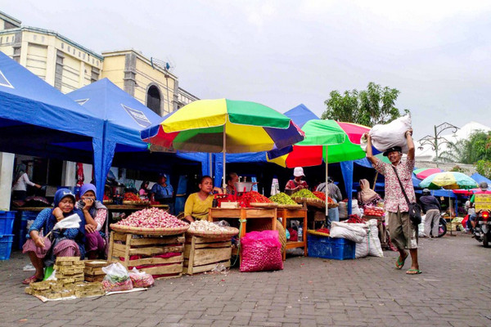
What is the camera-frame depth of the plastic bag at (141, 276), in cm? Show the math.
Edges: (129, 277), (153, 277)
True size parallel to the image plane ≈ 29.7 cm
Size in pixels = 153 - 129 = 24 px
Focal length ≈ 390 px
Distance from the camera = focal length × true size / size in pixels = 390 × 29.7 / 24 = 482.6 cm
